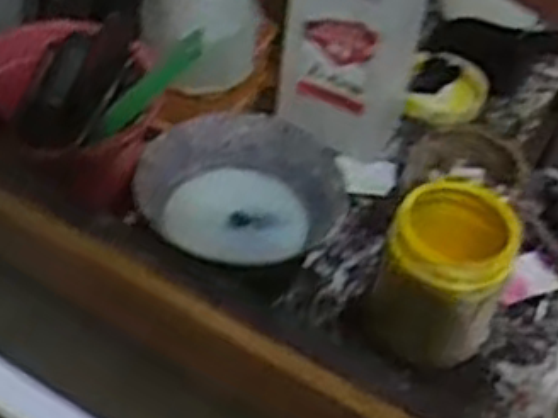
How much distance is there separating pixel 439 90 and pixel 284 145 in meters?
0.223

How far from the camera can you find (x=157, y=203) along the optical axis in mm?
790

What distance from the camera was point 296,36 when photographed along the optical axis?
0.856 m

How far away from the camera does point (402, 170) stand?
2.954ft

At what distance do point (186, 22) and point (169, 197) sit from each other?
5.55 inches

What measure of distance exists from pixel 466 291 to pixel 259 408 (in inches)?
6.42

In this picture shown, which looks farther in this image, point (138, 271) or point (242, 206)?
point (242, 206)

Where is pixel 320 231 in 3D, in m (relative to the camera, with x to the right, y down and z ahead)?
(0.031, 0.017, 0.808)

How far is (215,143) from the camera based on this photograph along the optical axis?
82.4 centimetres

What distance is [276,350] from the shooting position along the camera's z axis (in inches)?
22.87

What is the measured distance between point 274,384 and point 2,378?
0.151m

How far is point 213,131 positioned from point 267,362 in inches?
11.09

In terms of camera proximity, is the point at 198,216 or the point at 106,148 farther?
the point at 198,216

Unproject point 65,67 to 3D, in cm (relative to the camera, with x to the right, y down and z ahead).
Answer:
(-15.7, -10.5, 75.9)

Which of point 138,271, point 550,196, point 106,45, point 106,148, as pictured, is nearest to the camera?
point 138,271

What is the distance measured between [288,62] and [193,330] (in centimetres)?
34.8

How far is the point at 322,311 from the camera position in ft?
2.566

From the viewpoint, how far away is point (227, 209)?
0.813 metres

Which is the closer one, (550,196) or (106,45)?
(106,45)

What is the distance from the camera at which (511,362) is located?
30.31 inches

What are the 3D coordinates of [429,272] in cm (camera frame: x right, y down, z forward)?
(9.5, 4.0, 69.0)

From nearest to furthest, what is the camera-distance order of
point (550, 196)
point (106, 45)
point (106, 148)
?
point (106, 148) < point (106, 45) < point (550, 196)

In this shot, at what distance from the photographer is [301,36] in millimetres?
852
